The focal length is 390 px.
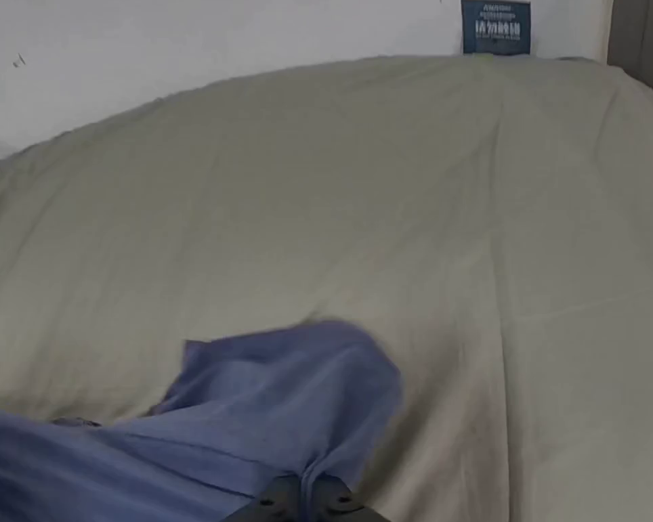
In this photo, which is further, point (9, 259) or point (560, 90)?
point (560, 90)

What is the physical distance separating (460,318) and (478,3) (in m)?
0.863

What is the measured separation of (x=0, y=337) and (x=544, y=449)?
552 millimetres

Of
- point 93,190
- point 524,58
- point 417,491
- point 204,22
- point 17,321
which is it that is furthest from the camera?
point 204,22

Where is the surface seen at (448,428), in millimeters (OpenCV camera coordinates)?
(79, 104, 221)

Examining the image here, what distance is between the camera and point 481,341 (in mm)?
260

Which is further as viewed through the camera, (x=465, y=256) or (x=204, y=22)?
(x=204, y=22)

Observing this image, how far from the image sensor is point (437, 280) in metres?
0.303

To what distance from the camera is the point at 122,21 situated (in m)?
0.790

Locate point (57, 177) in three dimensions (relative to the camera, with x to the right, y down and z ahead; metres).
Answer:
(-0.534, -0.189, 0.643)

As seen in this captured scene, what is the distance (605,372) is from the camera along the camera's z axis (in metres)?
0.223

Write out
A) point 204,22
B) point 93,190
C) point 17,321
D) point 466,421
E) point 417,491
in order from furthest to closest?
point 204,22 → point 93,190 → point 17,321 → point 466,421 → point 417,491

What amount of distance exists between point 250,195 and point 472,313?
0.276 metres

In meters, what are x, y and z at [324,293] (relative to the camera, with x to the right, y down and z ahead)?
(-0.002, 0.026, 0.311)

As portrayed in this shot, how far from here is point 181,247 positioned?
0.387 meters

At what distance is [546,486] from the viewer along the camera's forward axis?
183 mm

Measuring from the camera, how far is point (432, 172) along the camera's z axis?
1.330 feet

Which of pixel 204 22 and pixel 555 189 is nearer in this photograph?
pixel 555 189

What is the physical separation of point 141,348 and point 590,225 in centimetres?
43.0

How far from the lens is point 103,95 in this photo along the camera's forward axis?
0.931m

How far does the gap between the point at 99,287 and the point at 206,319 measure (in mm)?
156

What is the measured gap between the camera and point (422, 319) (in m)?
0.280

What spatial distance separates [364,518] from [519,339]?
22.3 centimetres
